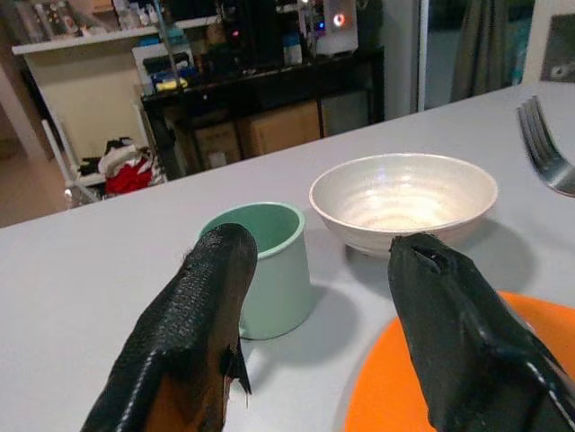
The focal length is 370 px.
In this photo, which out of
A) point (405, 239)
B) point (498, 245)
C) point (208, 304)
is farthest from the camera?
point (498, 245)

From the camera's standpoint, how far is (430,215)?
0.37 meters

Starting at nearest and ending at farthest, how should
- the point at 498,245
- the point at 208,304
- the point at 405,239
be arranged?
the point at 208,304 → the point at 405,239 → the point at 498,245

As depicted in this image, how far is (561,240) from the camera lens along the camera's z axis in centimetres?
33.9

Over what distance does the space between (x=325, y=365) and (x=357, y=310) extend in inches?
2.36

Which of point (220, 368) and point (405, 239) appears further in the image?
point (405, 239)

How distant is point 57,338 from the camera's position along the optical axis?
0.32 metres

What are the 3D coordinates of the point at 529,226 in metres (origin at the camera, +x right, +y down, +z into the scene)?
(0.239, 0.010, 0.366)

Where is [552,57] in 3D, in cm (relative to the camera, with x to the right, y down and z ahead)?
(80.6, -49.0, 112.4)

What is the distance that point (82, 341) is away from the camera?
12.30 inches

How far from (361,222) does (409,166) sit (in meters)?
0.08

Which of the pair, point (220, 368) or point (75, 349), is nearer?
point (220, 368)

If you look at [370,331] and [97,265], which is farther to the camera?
[97,265]

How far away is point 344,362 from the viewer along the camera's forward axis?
25.9 cm

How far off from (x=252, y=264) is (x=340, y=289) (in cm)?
24.0

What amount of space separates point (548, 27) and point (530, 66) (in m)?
0.11

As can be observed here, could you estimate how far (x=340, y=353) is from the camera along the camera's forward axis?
0.27m

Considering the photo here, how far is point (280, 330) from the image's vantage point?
28.0 cm

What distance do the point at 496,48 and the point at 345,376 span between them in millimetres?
1630

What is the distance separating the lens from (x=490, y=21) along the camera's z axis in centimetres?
143.5

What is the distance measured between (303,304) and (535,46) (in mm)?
1280

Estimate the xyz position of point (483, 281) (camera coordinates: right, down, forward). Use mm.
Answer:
(37, 13, 70)

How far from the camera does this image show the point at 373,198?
0.40 meters
